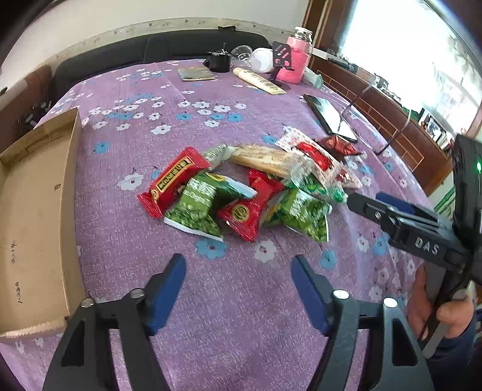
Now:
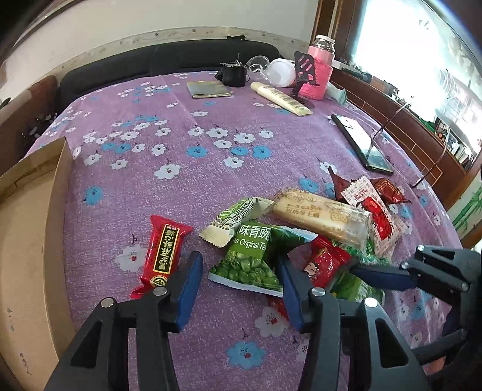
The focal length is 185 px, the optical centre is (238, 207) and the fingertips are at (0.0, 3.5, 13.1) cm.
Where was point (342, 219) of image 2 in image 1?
[281, 159]
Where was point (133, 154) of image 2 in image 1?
[134, 119]
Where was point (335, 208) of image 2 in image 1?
[278, 153]
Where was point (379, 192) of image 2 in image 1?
[328, 144]
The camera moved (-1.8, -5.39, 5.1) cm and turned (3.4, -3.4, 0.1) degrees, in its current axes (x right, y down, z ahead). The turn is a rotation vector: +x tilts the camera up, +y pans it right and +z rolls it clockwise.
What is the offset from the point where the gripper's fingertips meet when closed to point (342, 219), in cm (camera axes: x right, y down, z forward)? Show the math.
Match in image 1: (281, 159)
Lens distortion: too large to triangulate
Estimated depth ≈ 12.4 cm
Right of the camera ≈ 7.9 cm
Down from the camera ≈ 0.9 cm
Offset = (right, down, depth) - fingertips = (7.9, 0.9, 12.4) - (0.0, 3.5, 13.1) = (7.9, -2.6, -0.7) cm
Between the fingers? no
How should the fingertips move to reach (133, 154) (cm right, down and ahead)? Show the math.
Match in image 1: (134, 119)
Lens distortion: too large to triangulate
Estimated depth ≈ 18.6 cm
Right of the camera ≈ -12.3 cm
Down from the camera ≈ -6.2 cm
Offset = (right, down, depth) - fingertips = (-12.3, -6.2, 18.6) - (0.0, 3.5, 13.1) = (-12.3, -9.7, 5.5) cm
Between the fingers? no
